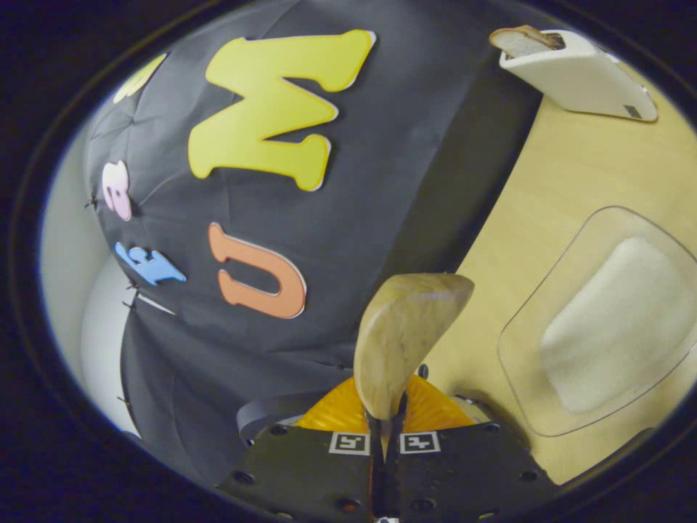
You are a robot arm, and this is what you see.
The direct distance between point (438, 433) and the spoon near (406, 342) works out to 4.2 cm.
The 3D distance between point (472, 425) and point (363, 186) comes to 45.4 cm.
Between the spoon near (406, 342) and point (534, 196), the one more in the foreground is the spoon near (406, 342).
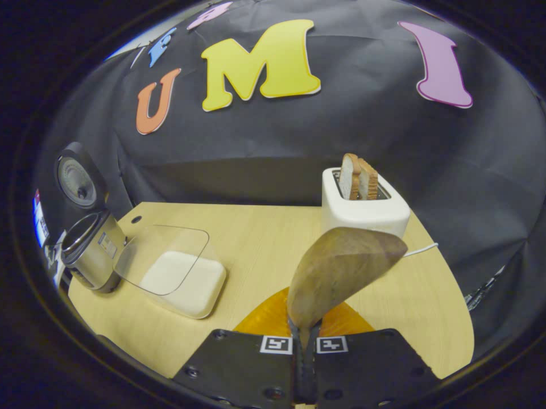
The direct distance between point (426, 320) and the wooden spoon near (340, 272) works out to 31.6 cm.
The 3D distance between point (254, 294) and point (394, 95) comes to 59.3 cm.
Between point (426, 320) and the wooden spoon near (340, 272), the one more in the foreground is the wooden spoon near (340, 272).
